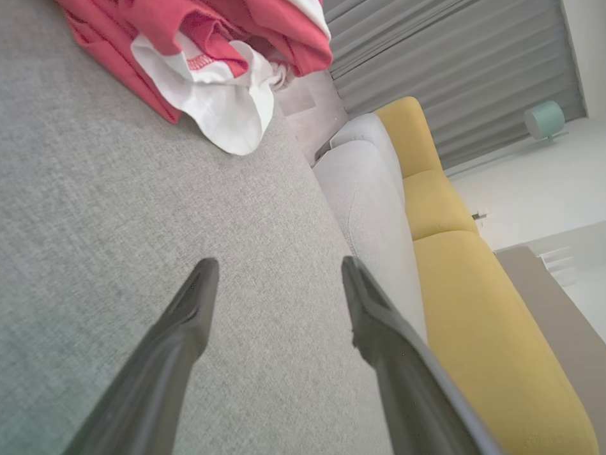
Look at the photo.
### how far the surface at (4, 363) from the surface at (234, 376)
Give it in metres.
approximately 0.097m

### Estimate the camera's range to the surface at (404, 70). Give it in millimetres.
approximately 3344mm

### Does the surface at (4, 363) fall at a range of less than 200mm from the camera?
yes

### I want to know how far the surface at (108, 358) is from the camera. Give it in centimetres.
approximately 10.6cm

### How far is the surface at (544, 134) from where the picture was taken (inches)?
approximately 113.1in

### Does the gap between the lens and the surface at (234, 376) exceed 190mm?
no

